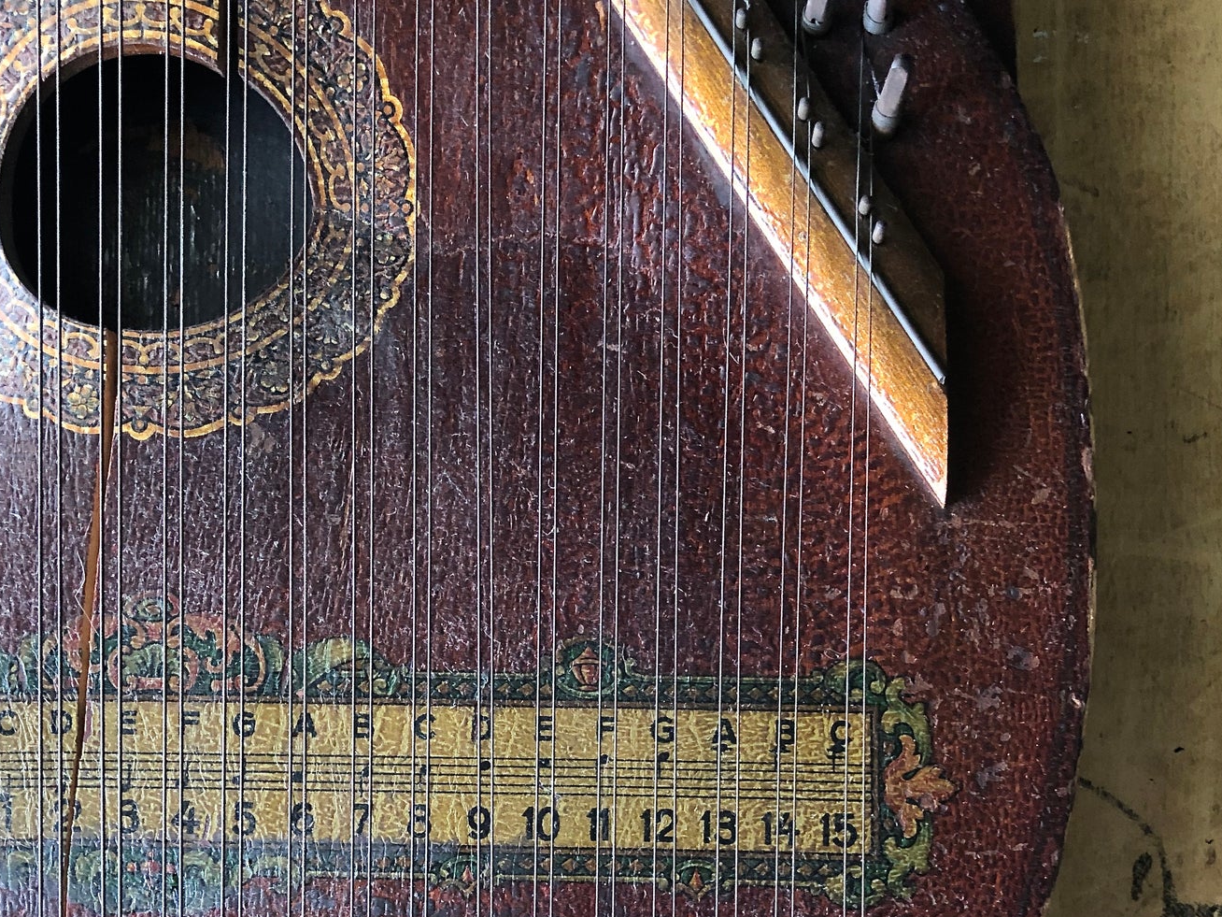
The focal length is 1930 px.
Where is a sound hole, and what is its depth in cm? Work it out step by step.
Position in the image: (152, 193)
Edge pixels: (1, 191), (308, 196)
Size in the image = √((308 − 1)² + (196 − 191)²) = 307 px
True size ≈ 6.4 cm
Depth = focal length × true size / size in the image = 1930 × 6.4 / 307 = 40.2 cm
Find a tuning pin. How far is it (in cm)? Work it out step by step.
Position in the image: (890, 97)
Edge pixels: (881, 136), (902, 55)
Size in the image = √((902 − 881)² + (136 − 55)²) = 84 px
True size ≈ 1.5 cm
Depth = focal length × true size / size in the image = 1930 × 1.5 / 84 = 34.5 cm
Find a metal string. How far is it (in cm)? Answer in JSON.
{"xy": [739, 507], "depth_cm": 37.1}
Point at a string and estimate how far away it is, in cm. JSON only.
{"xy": [782, 623], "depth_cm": 37.1}
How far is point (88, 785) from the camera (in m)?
0.37
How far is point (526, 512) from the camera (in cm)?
37.2
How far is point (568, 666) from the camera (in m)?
0.37
